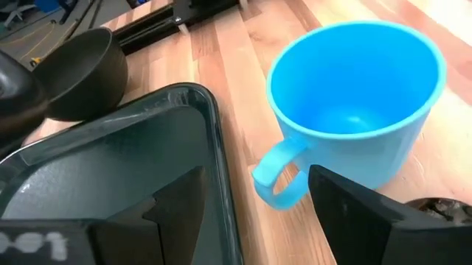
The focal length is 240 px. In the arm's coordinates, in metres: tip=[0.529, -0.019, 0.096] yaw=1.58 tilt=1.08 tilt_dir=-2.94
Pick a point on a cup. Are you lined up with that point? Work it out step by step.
Cup: pixel (356, 80)
Spot straight below the gripper: (269, 192)
Offset right in the picture ≈ 0.068 m
Offset up in the picture ≈ 0.086 m
Picture right, in the arm's axes = (cos(yaw), sin(yaw)) = (cos(1.58), sin(1.58)) = (-0.009, 1.000)
Picture up, in the arm's axes = (-sin(yaw), cos(yaw)) = (-1.000, -0.009)
Move = offset right * picture right + offset up * picture up = 0.068 * (-0.009, 1.000) + 0.086 * (-1.000, -0.009) = (-0.087, 0.067) m
Goal = tip + move = (0.529, -0.019) + (-0.087, 0.067) = (0.442, 0.048) m
Length of the move = sqrt((-0.087)^2 + 0.067^2) = 0.110 m
Lined up (within 0.02 m)? 0.110 >= 0.02, so no
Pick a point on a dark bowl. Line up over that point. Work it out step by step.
Dark bowl: pixel (89, 83)
Spot straight below the gripper: (269, 192)
Offset right in the picture ≈ -0.197 m
Offset up in the picture ≈ 0.168 m
Picture right, in the arm's axes = (cos(yaw), sin(yaw)) = (cos(1.58), sin(1.58)) = (-0.009, 1.000)
Picture up, in the arm's axes = (-sin(yaw), cos(yaw)) = (-1.000, -0.009)
Move = offset right * picture right + offset up * picture up = -0.197 * (-0.009, 1.000) + 0.168 * (-1.000, -0.009) = (-0.166, -0.199) m
Goal = tip + move = (0.529, -0.019) + (-0.166, -0.199) = (0.363, -0.218) m
Length of the move = sqrt((-0.166)^2 + (-0.199)^2) = 0.259 m
Already lined up (within 0.02 m)? 0.259 >= 0.02, so no
